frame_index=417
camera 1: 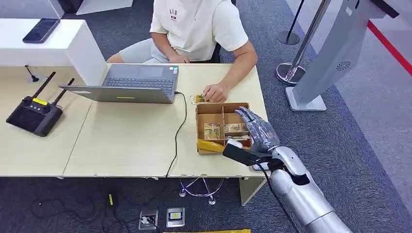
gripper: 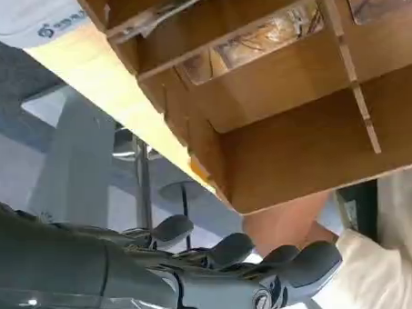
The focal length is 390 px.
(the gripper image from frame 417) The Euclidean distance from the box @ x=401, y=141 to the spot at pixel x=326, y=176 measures 4.7 centimetres.
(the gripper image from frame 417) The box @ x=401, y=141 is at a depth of 22.1 centimetres.
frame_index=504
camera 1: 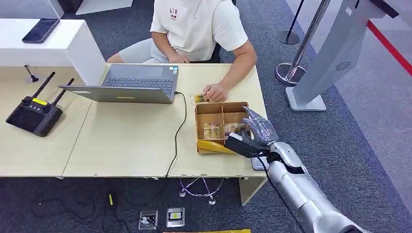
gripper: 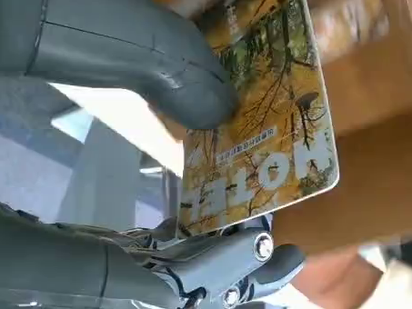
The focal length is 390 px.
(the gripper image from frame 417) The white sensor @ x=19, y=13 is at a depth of 23.5 centimetres.
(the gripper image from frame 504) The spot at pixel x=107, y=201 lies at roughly 125.2 centimetres from the camera.
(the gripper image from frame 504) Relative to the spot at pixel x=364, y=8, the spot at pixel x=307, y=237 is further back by 2.5 centimetres.
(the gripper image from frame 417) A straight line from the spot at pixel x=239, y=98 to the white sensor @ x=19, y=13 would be 14.1 centimetres long.
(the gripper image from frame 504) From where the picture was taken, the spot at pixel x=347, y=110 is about 19.9 centimetres away.
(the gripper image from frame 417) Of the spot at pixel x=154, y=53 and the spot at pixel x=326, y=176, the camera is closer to the spot at pixel x=154, y=53.
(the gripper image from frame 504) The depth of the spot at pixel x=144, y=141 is 33.8 centimetres.
